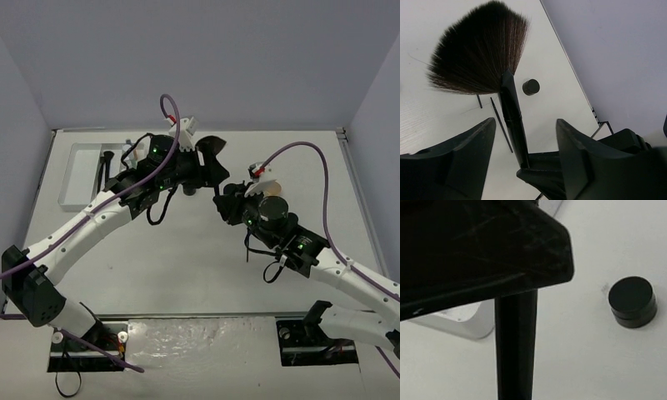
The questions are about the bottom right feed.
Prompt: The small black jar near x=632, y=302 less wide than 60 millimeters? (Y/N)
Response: Y.

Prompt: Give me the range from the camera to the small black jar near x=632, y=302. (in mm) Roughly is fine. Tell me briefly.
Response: Around 409 millimeters.

